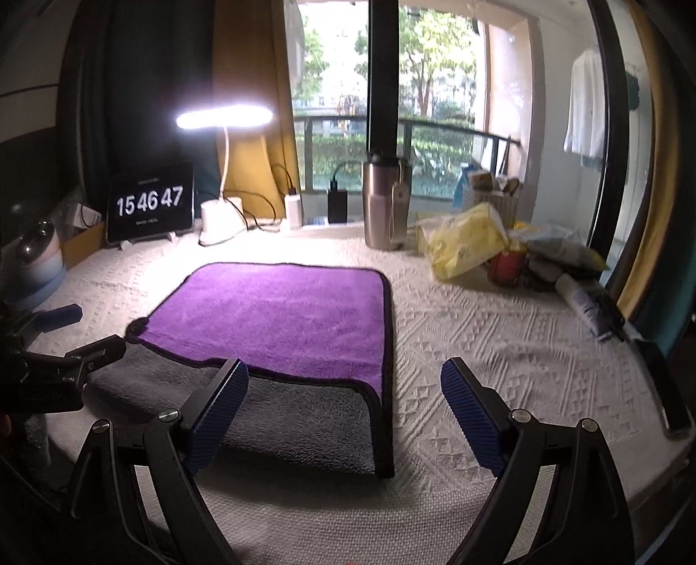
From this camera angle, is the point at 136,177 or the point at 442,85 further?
the point at 442,85

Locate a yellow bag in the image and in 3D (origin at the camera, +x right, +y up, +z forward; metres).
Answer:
[466, 243], at (0.156, 0.051, 0.328)

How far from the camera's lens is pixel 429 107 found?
6.810 ft

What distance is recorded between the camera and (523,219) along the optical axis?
189.9 cm

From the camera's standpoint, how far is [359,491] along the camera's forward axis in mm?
133

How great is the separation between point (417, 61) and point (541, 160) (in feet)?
4.71

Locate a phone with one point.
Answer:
(668, 388)

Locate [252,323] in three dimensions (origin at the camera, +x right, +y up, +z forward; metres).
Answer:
(-0.105, -0.044, 0.280)

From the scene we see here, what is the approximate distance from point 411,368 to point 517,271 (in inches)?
9.47

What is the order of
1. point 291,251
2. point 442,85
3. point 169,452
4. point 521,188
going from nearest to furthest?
point 169,452
point 291,251
point 521,188
point 442,85

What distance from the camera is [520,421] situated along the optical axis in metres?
0.07

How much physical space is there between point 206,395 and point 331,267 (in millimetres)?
329

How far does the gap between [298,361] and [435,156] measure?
243.6 centimetres

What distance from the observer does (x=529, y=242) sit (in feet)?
1.11

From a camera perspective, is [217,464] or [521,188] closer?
[217,464]

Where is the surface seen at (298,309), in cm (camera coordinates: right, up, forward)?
(-5.6, -3.1, 30.4)

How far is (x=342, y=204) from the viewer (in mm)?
504

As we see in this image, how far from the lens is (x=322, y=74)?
59.95 inches

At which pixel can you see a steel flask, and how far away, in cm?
(385,208), 43.0 cm

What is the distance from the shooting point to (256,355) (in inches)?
9.33
